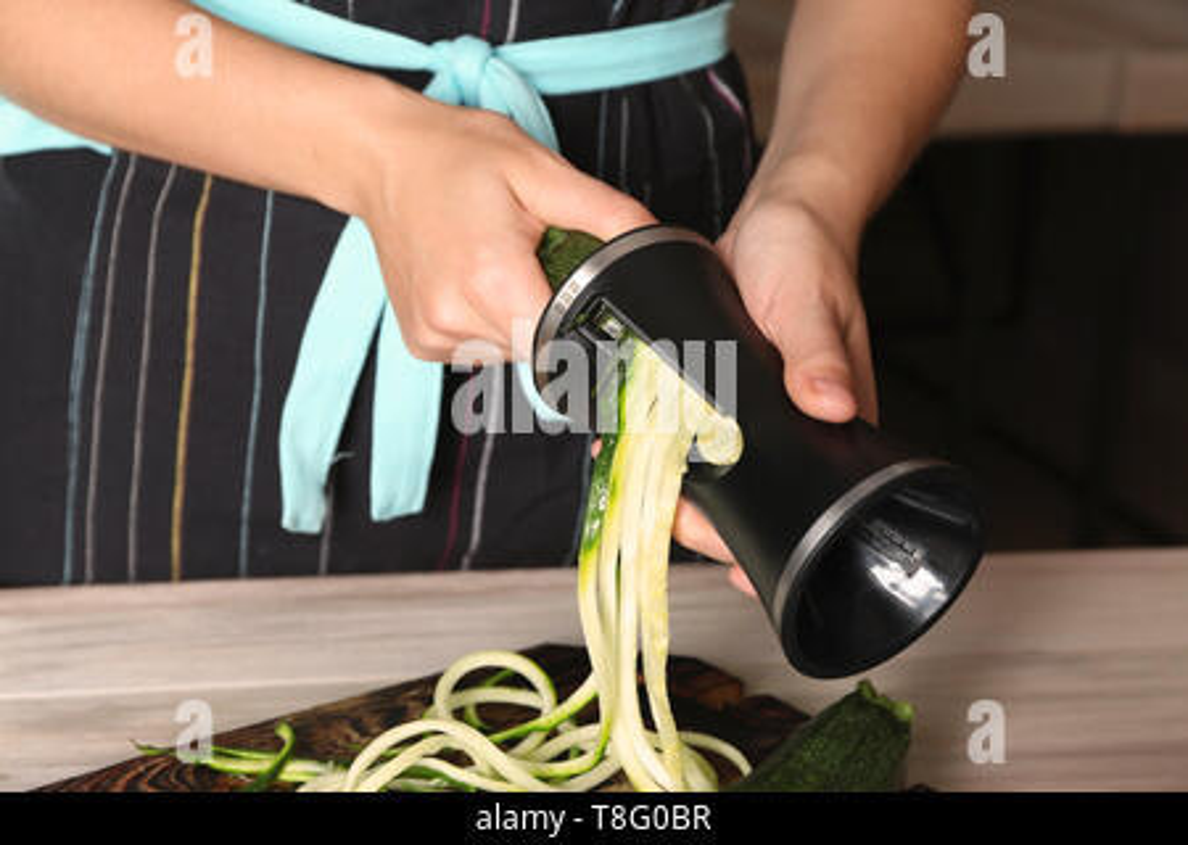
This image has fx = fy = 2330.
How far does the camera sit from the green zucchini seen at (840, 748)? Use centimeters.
About 71.1 cm.

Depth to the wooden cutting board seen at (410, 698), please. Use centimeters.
About 78.2 cm.

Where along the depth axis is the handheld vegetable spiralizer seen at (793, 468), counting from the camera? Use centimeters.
About 64.4 cm.

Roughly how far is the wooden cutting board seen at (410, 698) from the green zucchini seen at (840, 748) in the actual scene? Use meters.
About 0.155 m.

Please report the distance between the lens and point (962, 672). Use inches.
About 32.6 in.

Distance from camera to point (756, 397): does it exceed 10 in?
Yep.

